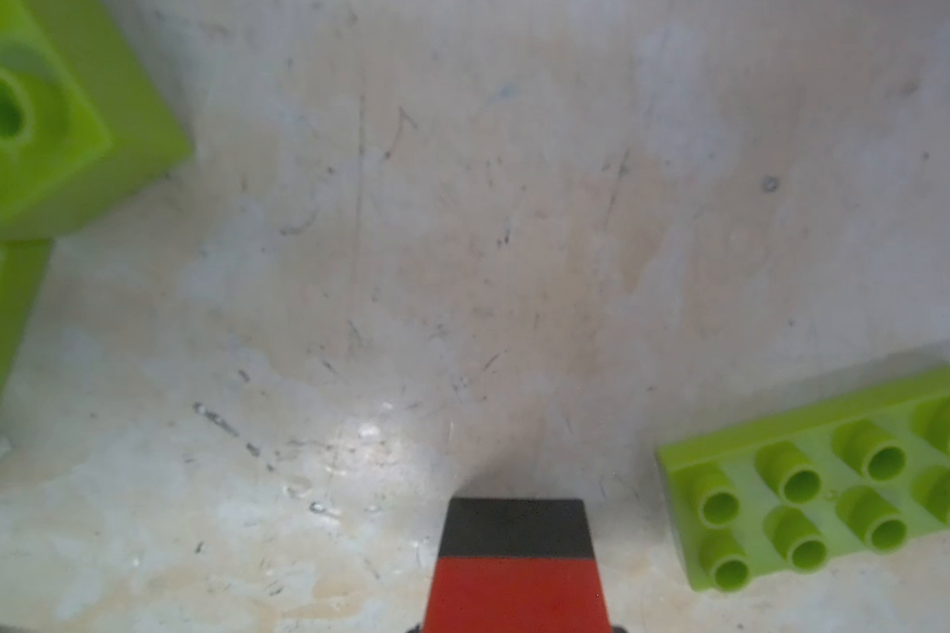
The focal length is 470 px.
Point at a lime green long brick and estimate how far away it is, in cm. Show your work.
Position in the image: (846, 475)
Endpoints: (819, 402), (856, 550)
Apparent size = √((856 − 819)² + (550 − 402)²) = 153 px
Actual size ≈ 3.2 cm
Depth = focal length × actual size ÷ apparent size = 470 × 3.2 ÷ 153 = 9.8 cm
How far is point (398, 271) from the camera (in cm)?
8.8
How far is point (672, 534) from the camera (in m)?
0.108
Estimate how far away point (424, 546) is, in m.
0.110
